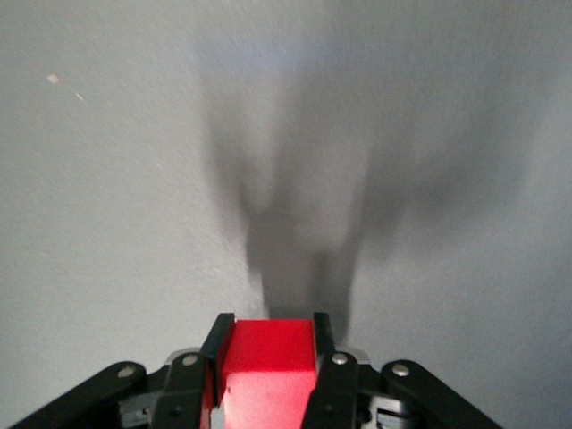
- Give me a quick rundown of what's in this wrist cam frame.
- A black two-finger gripper at the bottom edge has a red block between its fingers. Behind it is a plain grey surface with a soft, dark shadow of the gripper on it. There are a couple of tiny light specks near the upper left, and nothing else is around.
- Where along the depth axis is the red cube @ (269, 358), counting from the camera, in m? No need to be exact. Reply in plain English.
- Estimated at 0.12 m.
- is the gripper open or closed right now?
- It's partly open, with its fingers closed on the block between them.
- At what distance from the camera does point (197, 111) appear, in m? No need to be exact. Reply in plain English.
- 0.15 m.
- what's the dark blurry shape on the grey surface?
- a shadow
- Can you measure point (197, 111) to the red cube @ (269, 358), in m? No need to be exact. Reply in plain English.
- Around 0.10 m.
